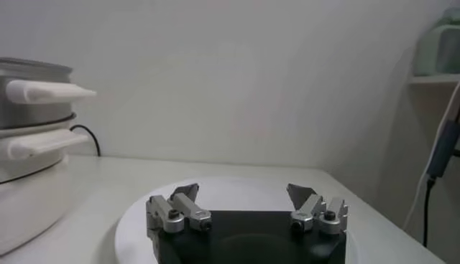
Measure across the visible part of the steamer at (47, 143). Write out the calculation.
Actual span ≈ 21.2 cm
Edge pixels: (47, 63), (47, 227)
Span in pixels = 227 − 63 = 164 px
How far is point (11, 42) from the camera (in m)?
0.580
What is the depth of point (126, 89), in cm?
60.8
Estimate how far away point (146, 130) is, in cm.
63.2
